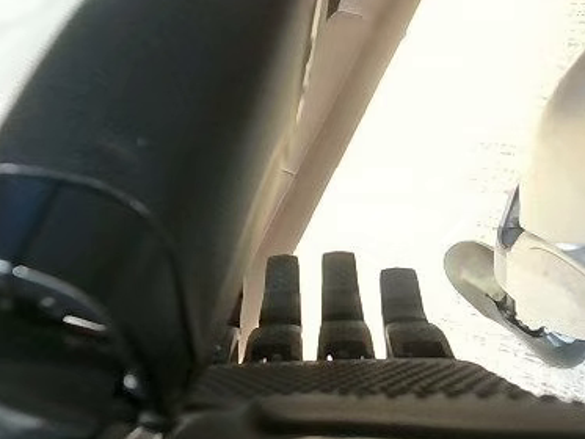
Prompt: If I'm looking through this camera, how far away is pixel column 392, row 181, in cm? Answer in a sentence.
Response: The estimated depth of pixel column 392, row 181 from the camera is 78.6 cm.

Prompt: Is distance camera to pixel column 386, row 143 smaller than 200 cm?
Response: Yes

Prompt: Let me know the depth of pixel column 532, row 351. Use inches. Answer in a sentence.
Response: From the viewpoint of this photo, pixel column 532, row 351 is 24.3 in away.

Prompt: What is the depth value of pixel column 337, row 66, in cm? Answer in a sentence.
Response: Along the camera's viewing axis, pixel column 337, row 66 is 59.6 cm out.

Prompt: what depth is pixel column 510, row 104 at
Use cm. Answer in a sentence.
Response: The camera sees pixel column 510, row 104 at a depth of 75.5 cm.

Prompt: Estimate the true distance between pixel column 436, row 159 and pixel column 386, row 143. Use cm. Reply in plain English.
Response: Straight-line distance, pixel column 436, row 159 to pixel column 386, row 143: 9.0 cm.

